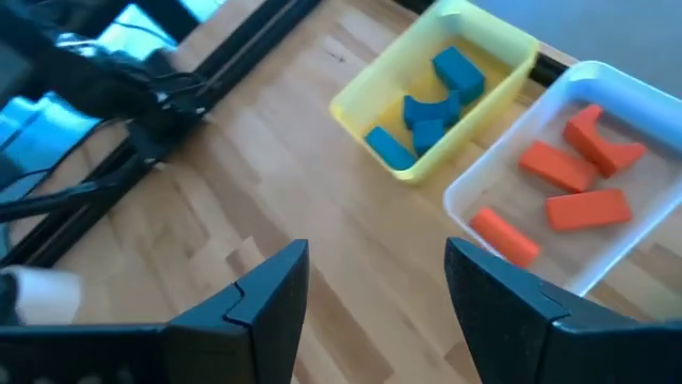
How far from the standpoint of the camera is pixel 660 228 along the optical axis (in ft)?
0.98

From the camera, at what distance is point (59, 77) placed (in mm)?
397

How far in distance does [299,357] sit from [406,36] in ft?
1.22

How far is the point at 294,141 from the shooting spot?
0.47 m

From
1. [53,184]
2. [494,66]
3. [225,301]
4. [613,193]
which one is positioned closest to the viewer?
[225,301]

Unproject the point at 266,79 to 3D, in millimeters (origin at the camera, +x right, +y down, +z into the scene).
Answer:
(-122, -175, 529)

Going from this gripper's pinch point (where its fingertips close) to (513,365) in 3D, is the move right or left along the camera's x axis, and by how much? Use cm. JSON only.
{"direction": "right", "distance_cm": 2.3}

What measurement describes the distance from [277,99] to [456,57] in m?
0.26

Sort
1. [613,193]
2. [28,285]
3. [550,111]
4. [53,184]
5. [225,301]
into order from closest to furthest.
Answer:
[225,301] → [613,193] → [550,111] → [28,285] → [53,184]

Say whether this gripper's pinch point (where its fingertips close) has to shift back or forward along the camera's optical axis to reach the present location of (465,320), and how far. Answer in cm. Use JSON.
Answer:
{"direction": "back", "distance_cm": 1.8}

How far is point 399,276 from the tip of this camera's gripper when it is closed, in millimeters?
266

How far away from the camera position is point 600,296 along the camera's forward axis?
29.8cm

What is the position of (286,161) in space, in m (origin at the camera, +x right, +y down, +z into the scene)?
(-0.081, -0.043, 0.464)

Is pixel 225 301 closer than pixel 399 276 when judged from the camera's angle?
Yes

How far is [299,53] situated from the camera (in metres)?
0.53

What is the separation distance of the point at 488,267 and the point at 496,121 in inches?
13.57

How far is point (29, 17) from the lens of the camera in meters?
0.37

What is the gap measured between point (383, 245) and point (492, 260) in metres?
0.29

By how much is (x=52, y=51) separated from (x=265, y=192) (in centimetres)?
28.3

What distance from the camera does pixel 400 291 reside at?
14.03 inches

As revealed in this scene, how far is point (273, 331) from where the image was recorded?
0.07 meters

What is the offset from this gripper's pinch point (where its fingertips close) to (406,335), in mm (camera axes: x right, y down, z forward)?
(48, 121, 231)

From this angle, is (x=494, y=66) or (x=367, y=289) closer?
(x=367, y=289)

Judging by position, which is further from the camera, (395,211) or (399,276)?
(395,211)

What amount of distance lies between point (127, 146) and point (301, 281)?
59.2 centimetres

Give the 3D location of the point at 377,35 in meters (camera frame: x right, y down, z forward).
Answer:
(0.044, -0.222, 0.486)

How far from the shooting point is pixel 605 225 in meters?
0.31
